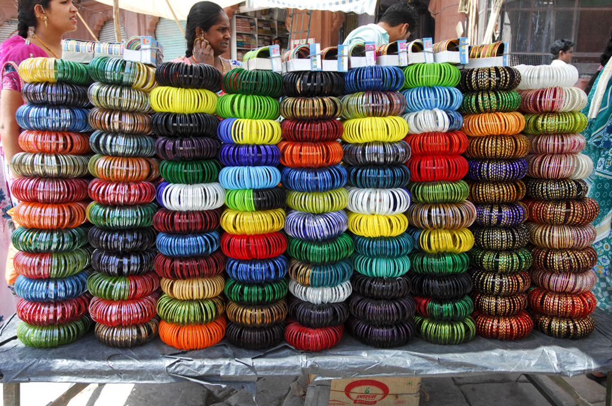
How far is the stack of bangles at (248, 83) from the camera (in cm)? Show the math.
Opposite edges: (221, 79), (282, 85)
Physical span ≈ 30.3 cm
Span in the image = √((282 - 221)² + (85 - 79)²) = 61 px
Focal length ≈ 400 px
Distance from the camera = focal length × physical span / span in the image = 400 × 30.3 / 61 = 198.7 cm
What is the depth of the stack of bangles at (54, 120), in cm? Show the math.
Opposite edges: (15, 116), (87, 120)
Physical span ≈ 35.0 cm
Span in the image = √((87 - 15)² + (120 - 116)²) = 72 px
Distance from the camera = focal length × physical span / span in the image = 400 × 35.0 / 72 = 194.4 cm
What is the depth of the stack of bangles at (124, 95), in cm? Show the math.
Opposite edges: (87, 93), (150, 103)
Physical span ≈ 30.4 cm
Span in the image = √((150 - 87)² + (103 - 93)²) = 64 px
Distance from the camera = focal length × physical span / span in the image = 400 × 30.4 / 64 = 190.0 cm
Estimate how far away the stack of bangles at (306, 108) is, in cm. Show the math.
Opposite edges: (279, 108), (341, 108)
Physical span ≈ 30.6 cm
Span in the image = 341 - 279 = 62 px
Distance from the camera = focal length × physical span / span in the image = 400 × 30.6 / 62 = 197.4 cm
